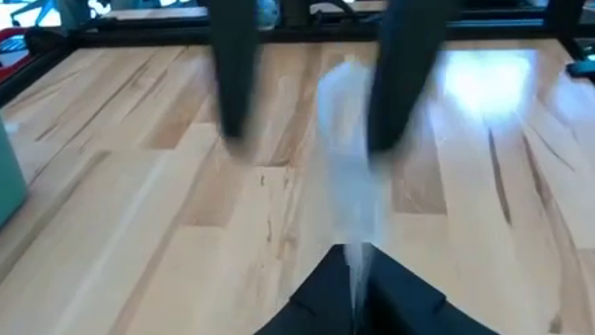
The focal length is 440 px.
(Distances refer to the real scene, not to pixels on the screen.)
What's the spatial distance between pixel <554, 314> and pixel <15, 201>? Tell me briefly.
About 435 millimeters, straight-line.
What distance separates pixel <312, 51> from the camera? Tell me briefly.
It's 626 millimeters away.
Can you tell how far pixel <189, 24> is from the camera? Tell me briefly.
The camera is 705 millimeters from pixel <189, 24>.
What distance separates pixel <548, 208> from the camera? Tell me briefly.
Roughly 342 millimeters.
Can you tell how far pixel <286, 229> is from the camera? Tell me briefly.
Its depth is about 348 millimeters.
From this vantage point, how far off is pixel <85, 284>? Tell me briefly.
Somewhere near 317 millimeters.
How do pixel <15, 201> and pixel <554, 314> compare, which is closer to the camera? Tell me briefly.
It's pixel <554, 314>.
